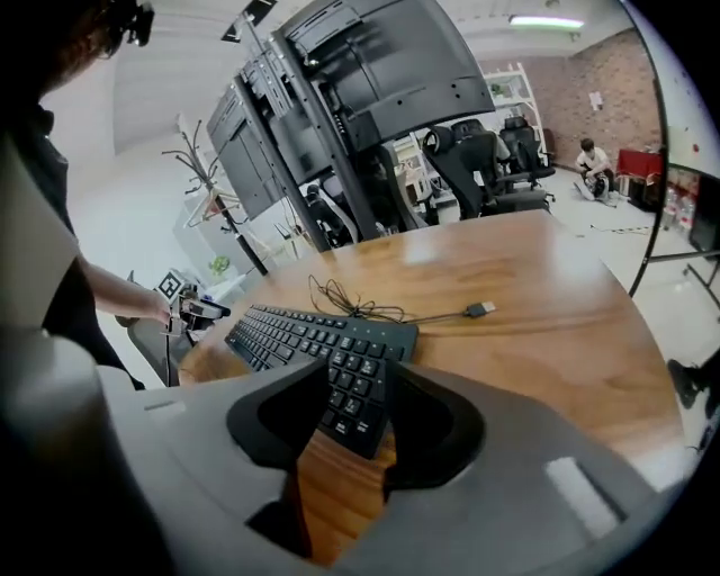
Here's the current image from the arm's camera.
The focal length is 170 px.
In camera coordinates, point (240,330) has a depth of 34 cm.
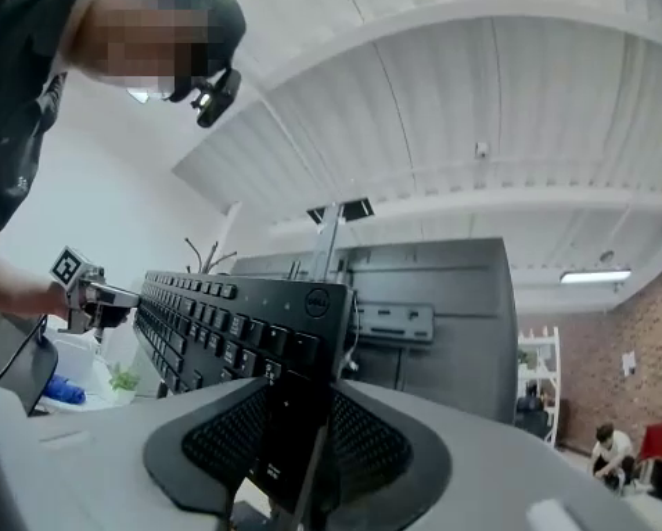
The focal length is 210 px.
In camera coordinates, point (139,368) has a depth of 90 cm.
